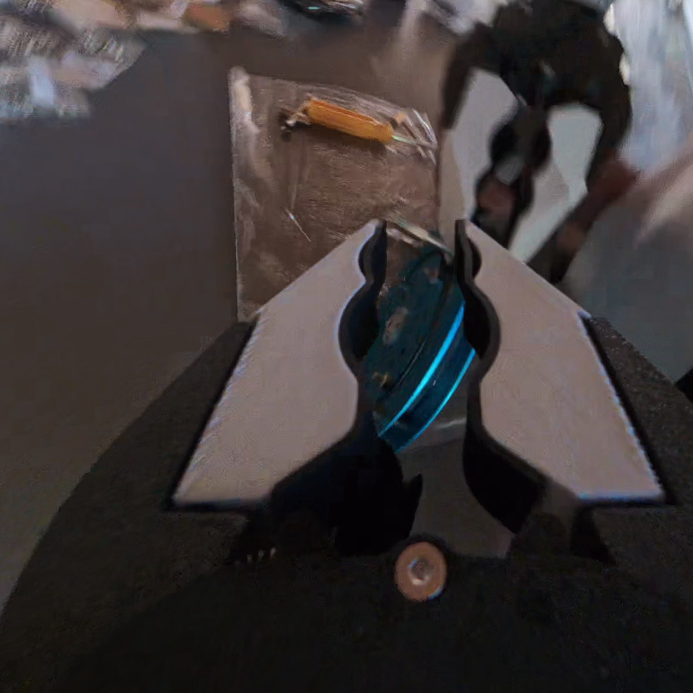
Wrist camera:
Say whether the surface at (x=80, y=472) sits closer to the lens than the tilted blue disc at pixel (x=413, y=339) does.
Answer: no
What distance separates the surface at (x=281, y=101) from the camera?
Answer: Its depth is about 36.2 centimeters.
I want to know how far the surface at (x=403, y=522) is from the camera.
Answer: Depth: 24.1 centimeters.
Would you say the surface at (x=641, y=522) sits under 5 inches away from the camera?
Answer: yes
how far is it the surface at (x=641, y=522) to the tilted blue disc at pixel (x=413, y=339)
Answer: Around 13.8 centimeters, point to point.
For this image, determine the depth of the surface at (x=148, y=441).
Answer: Approximately 7.9 centimeters.
